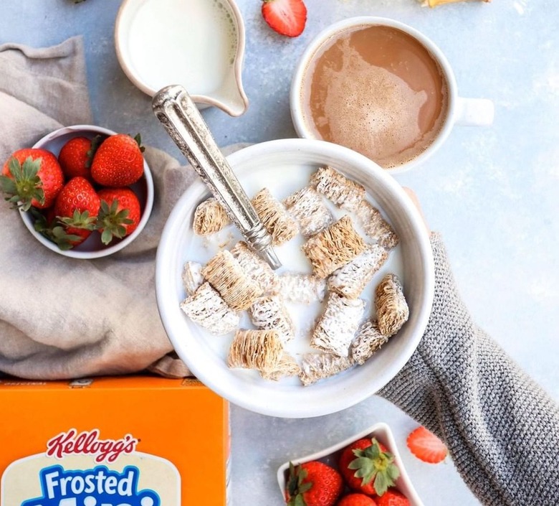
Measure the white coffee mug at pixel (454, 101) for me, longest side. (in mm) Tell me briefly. The length of the white coffee mug at pixel (454, 101) is about 116 millimeters.
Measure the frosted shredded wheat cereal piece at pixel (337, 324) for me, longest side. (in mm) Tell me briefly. The length of the frosted shredded wheat cereal piece at pixel (337, 324) is about 30 millimeters.
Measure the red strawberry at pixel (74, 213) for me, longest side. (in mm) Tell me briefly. The length of the red strawberry at pixel (74, 213) is about 42 millimeters.
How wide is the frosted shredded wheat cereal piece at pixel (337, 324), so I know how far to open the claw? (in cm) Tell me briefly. The frosted shredded wheat cereal piece at pixel (337, 324) is roughly 1.9 centimeters across.
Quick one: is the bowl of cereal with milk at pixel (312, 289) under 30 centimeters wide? Yes
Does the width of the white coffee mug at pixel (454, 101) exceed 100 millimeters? No
